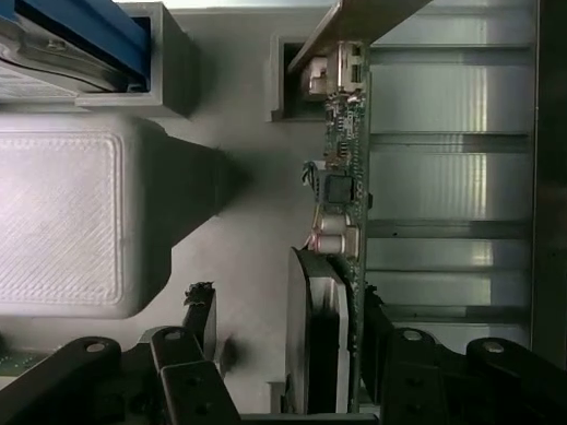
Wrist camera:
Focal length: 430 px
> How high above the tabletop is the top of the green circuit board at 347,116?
roughly 0.083 m
